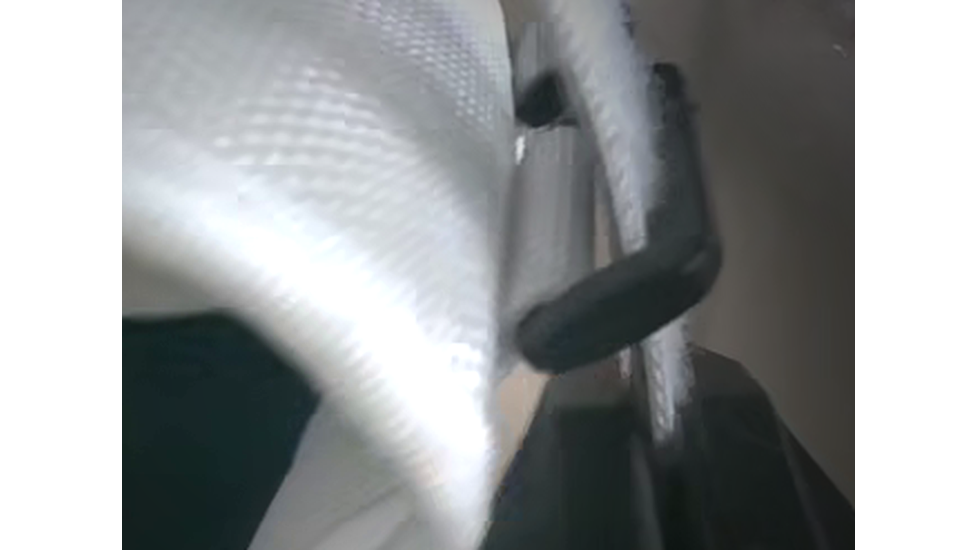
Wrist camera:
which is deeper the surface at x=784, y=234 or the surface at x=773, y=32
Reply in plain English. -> Looking at the surface at x=784, y=234 and the surface at x=773, y=32, the one further back is the surface at x=773, y=32.
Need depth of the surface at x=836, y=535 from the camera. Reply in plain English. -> Seen from the camera, the surface at x=836, y=535 lies at a depth of 6.1cm.
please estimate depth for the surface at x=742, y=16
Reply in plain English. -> The distance between the camera and the surface at x=742, y=16 comes out to 27.0cm.
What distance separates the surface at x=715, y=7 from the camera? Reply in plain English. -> Measured from the camera, the surface at x=715, y=7 is 26.5cm away.
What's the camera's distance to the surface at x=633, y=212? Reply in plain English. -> The surface at x=633, y=212 has a depth from the camera of 6.7cm.
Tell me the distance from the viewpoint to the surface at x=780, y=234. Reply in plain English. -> The surface at x=780, y=234 is at a depth of 19.2cm.
